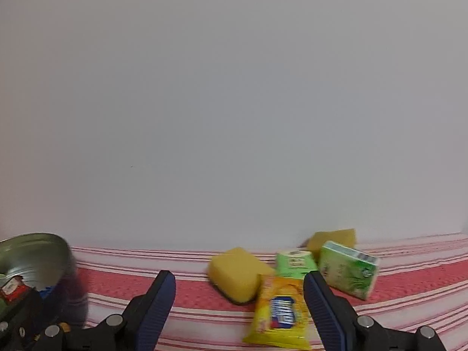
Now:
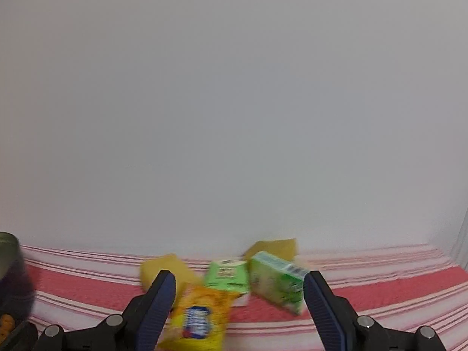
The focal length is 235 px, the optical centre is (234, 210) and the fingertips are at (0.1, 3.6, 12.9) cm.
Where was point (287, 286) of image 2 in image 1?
[358, 272]
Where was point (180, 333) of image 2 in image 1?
[268, 324]
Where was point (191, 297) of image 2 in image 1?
[272, 288]
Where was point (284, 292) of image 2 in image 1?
[355, 278]
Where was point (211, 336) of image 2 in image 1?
[298, 324]
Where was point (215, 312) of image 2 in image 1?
[298, 301]
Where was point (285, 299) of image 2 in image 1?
[354, 285]
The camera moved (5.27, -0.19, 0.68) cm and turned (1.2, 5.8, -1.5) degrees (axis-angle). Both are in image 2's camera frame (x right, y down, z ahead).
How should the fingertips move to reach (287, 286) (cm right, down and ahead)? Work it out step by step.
Match in image 1: (358, 272)
Lens distortion: too large to triangulate
Depth by eye ≈ 22.0 cm
Right of the camera ≈ 5.2 cm
Down from the camera ≈ 7.6 cm
Offset = (right, down, depth) − fingertips = (5.2, 7.6, 22.0) − (0.1, 3.6, 12.9) = (5.1, 4.0, 9.1) cm
Between the fingers? no
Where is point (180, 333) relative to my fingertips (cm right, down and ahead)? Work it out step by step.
Match in image 1: (268, 324)
Lens distortion: too large to triangulate
Depth by eye ≈ 16.6 cm
Right of the camera ≈ -4.3 cm
Down from the camera ≈ 9.9 cm
Offset = (right, down, depth) − fingertips = (-4.3, 9.9, 16.6) − (0.1, 3.6, 12.9) = (-4.4, 6.3, 3.7) cm
Between the fingers? no
